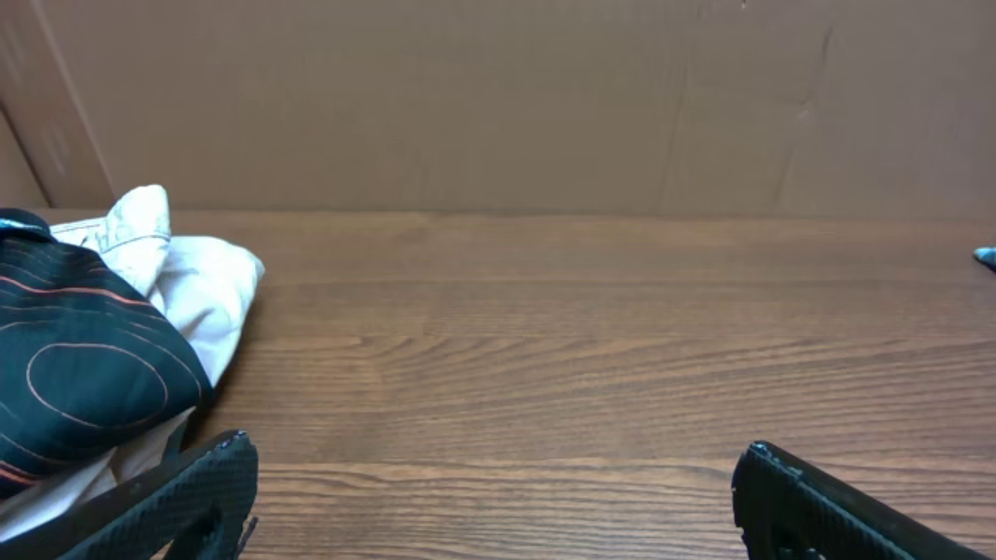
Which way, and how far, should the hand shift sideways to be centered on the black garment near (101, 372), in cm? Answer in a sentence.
Lining my fingers up with the black garment near (101, 372) takes a sideways move of 16.5 cm to the left.
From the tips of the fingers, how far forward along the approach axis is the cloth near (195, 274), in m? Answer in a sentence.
Ignoring sideways offset, the cloth near (195, 274) is ahead of the fingertips along the approach axis by 0.252 m.
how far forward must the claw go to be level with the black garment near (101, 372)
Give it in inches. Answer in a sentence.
Looking down the gripper's axis, the fingertips are behind the black garment near (101, 372) by 3.9 in.
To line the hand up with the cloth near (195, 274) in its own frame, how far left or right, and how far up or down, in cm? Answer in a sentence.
In gripper coordinates, pointing the fingers straight at the cloth near (195, 274) calls for a shift of 21.7 cm to the left and 8.1 cm down.
